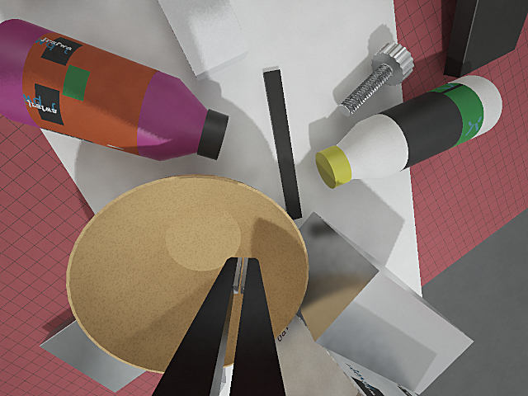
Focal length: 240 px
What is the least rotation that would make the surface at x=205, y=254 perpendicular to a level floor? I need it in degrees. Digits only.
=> 90
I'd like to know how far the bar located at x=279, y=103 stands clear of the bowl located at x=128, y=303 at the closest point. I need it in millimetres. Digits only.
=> 33
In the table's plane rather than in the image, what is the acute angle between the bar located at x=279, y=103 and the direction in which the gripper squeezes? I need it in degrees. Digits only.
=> 78
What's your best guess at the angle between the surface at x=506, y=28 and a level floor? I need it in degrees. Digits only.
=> 21
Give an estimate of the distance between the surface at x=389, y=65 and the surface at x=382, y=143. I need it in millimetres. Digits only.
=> 60
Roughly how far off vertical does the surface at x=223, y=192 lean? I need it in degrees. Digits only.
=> 36
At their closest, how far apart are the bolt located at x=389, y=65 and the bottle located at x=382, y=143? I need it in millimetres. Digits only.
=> 7
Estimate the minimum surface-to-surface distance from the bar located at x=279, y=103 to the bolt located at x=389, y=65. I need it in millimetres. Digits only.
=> 40
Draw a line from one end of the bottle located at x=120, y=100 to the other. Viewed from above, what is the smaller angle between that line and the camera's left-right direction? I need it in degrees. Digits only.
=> 19
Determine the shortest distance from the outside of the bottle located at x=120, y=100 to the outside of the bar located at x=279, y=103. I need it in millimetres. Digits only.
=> 36
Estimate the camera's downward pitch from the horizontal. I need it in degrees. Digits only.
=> 69
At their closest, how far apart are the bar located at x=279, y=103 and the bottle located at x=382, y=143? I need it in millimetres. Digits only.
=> 17
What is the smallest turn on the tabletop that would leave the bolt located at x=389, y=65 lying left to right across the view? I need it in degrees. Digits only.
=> 43
